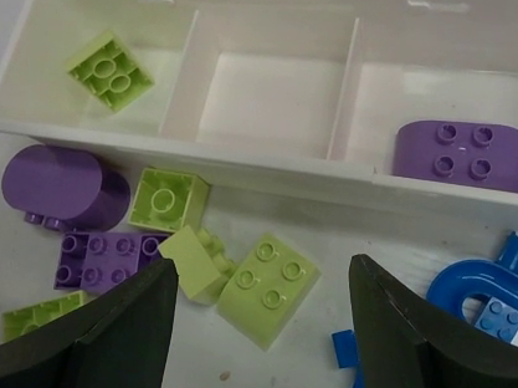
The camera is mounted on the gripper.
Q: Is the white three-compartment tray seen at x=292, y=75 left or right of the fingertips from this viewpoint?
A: right
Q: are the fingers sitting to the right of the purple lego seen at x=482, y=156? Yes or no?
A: no
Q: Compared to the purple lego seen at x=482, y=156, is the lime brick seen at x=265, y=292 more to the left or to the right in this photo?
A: left
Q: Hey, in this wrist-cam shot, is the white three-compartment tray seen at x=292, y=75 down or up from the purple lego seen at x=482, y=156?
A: up
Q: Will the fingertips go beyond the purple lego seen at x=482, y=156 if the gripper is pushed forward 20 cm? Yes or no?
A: yes
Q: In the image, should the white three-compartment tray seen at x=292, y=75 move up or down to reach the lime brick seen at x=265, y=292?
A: down
